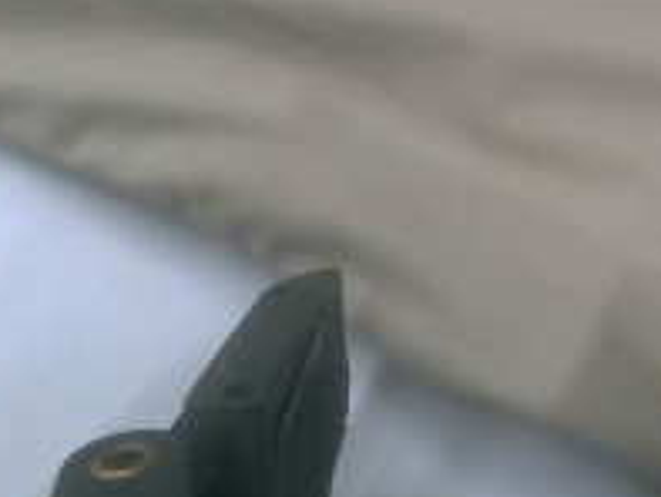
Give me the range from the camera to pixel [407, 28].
16.9 centimetres
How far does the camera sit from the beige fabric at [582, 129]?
15.8 centimetres
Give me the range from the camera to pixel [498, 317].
13.6 centimetres
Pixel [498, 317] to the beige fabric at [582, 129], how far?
5.2 centimetres
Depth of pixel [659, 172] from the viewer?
15.2 centimetres
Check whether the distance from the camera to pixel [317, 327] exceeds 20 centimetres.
Nope
